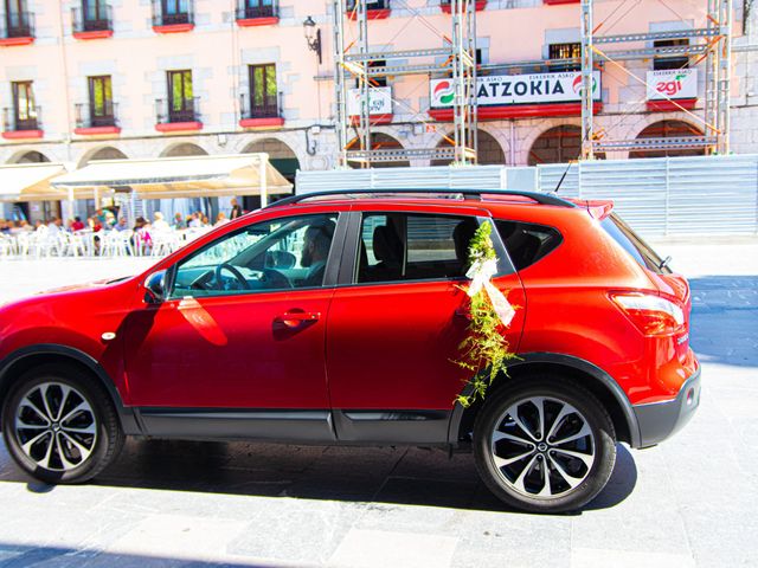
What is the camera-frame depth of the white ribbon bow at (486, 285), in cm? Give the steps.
Opposite edges: (481, 261), (505, 327)
Real span across the view ≈ 34.1 cm
Apparent span = √((505 − 481)² + (327 − 261)²) = 70 px
Focal length ≈ 810 px
Depth = focal length × real span / apparent span = 810 × 34.1 / 70 = 394.6 cm
